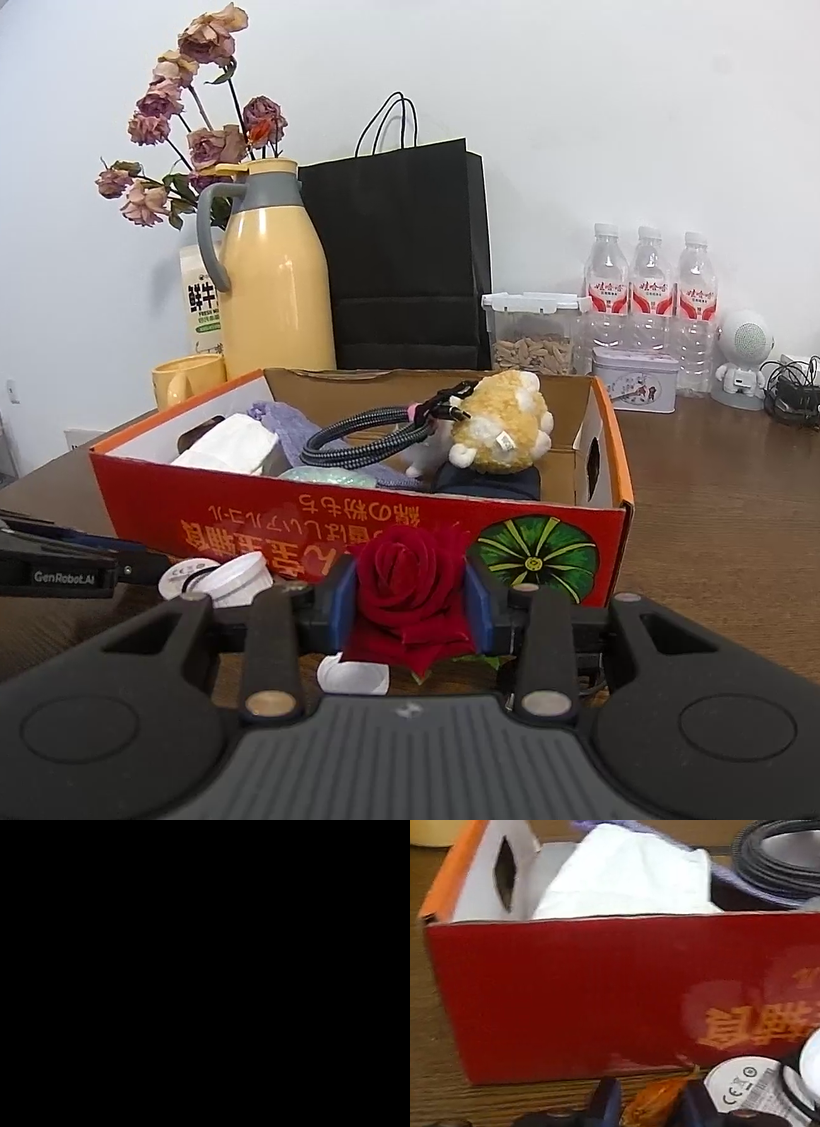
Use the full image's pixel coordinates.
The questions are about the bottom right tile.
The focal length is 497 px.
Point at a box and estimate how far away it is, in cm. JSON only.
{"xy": [724, 978], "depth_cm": 15.9}
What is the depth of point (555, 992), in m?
0.15
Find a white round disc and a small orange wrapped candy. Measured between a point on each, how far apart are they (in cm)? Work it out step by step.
White round disc: at (744, 1084), depth ≈ 17.1 cm
Small orange wrapped candy: at (654, 1101), depth ≈ 16.2 cm
Gap across the image ≈ 3.2 cm
Depth gap = 17.1 - 16.2 = 0.9 cm
Straight-line distance = √(gap across the image² + depth gap²) = √(3.2² + 0.9²) = 3.3 cm
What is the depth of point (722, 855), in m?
0.37
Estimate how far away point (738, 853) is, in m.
0.25
